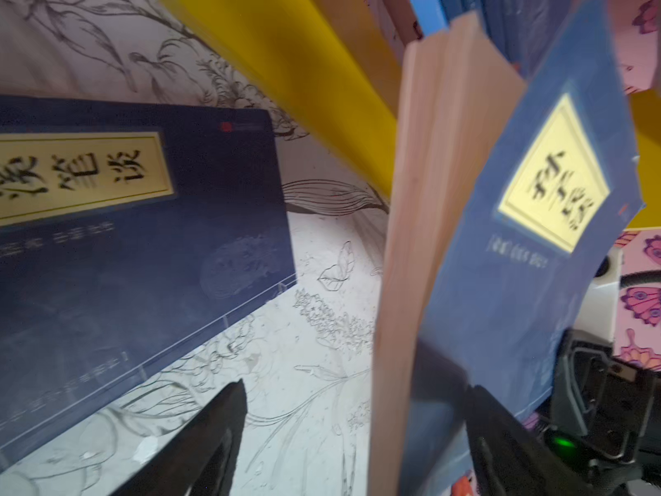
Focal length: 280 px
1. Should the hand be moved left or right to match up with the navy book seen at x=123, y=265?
left
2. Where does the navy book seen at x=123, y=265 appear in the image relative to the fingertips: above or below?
above
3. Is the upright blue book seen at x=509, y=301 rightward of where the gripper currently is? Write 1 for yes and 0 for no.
1
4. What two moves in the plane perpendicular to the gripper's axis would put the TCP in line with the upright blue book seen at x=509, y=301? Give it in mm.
right: 57 / up: 25
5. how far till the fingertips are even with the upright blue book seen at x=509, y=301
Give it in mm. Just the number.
19
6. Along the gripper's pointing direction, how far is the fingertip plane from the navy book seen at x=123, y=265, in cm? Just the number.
5.8
